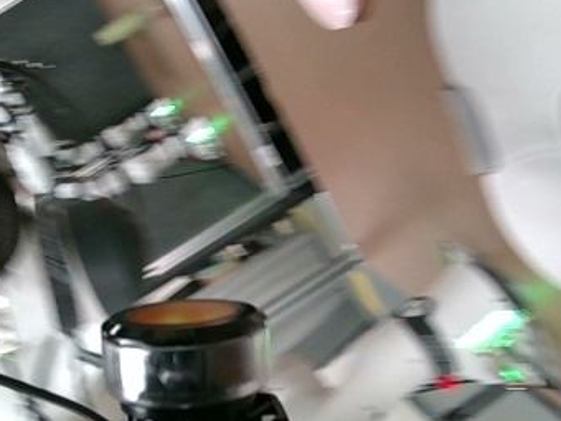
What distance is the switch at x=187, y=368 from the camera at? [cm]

Maybe 12.5 centimetres.

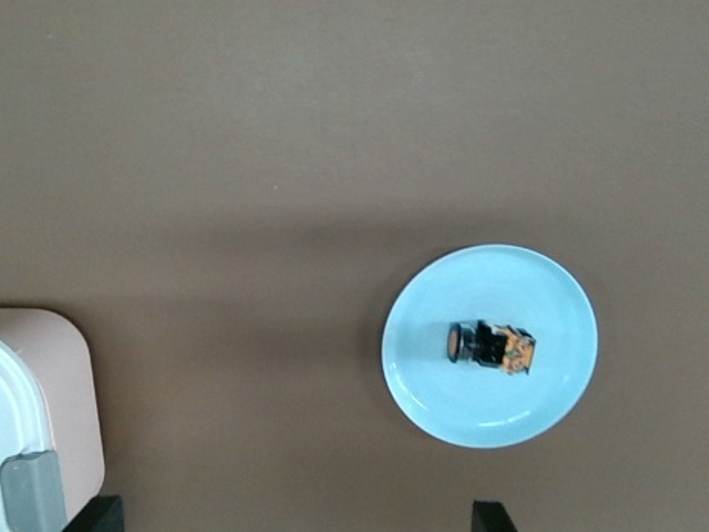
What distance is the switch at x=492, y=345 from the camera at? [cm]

Maybe 49.1 centimetres.

